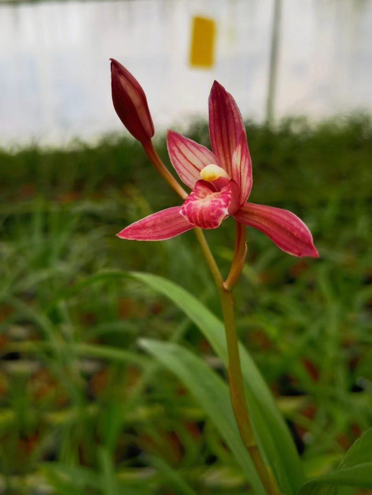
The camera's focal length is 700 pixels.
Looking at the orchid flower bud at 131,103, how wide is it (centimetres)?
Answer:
0.9
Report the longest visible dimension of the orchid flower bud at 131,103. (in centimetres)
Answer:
2.3
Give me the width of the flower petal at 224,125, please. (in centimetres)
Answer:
0.9
